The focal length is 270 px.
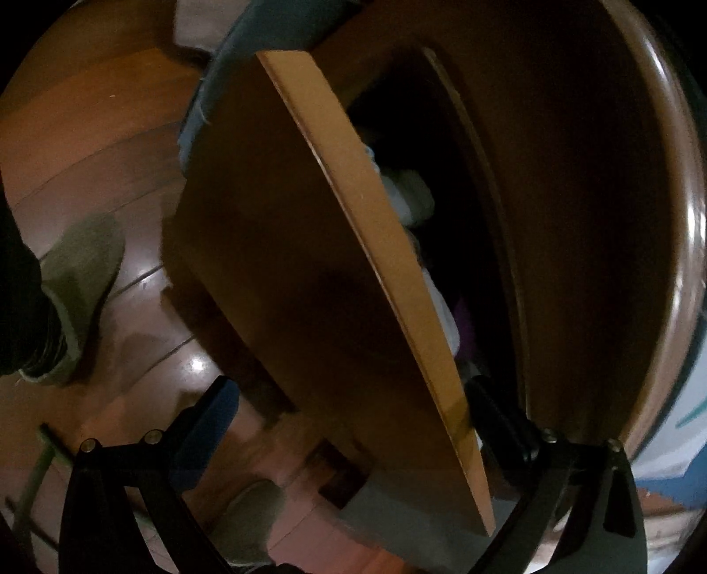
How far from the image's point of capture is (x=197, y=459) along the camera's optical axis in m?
0.07

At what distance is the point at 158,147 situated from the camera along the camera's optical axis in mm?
285

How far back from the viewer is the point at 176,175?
31.1 centimetres

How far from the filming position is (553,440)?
0.06m

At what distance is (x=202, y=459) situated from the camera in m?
0.07

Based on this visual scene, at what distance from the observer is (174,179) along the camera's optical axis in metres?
0.31

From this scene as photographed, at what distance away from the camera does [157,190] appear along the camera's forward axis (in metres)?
0.29

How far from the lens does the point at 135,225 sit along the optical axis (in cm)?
27.3

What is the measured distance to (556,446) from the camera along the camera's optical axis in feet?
0.19

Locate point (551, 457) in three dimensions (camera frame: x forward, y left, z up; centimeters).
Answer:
(5.5, -6.0, -4.8)
